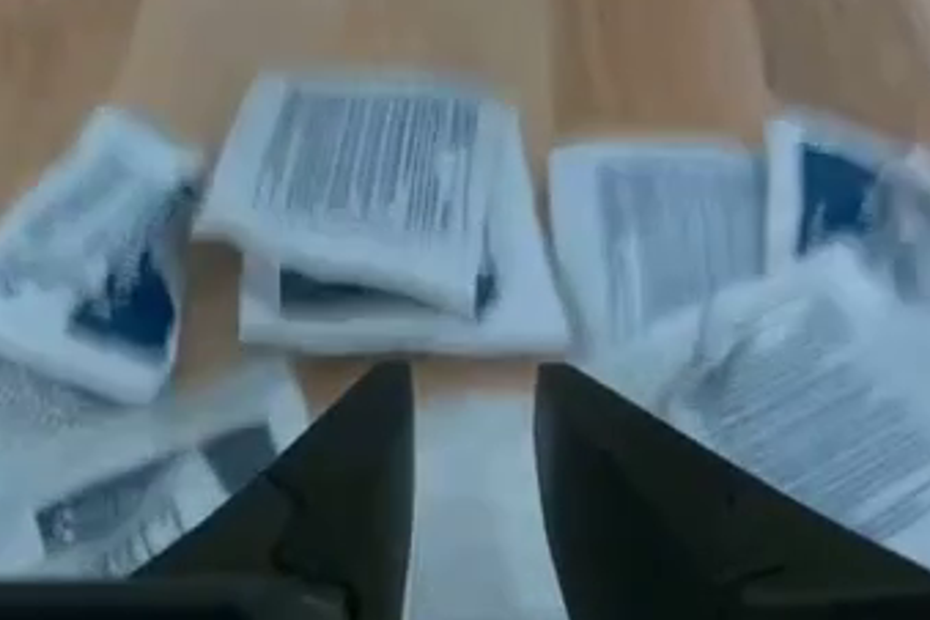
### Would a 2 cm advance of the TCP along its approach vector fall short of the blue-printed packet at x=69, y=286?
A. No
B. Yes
B

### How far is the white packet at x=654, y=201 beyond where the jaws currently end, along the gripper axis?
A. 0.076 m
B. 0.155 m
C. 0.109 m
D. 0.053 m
D

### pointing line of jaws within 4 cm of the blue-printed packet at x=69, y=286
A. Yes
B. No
B

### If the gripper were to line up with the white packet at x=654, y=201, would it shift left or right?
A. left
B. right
B

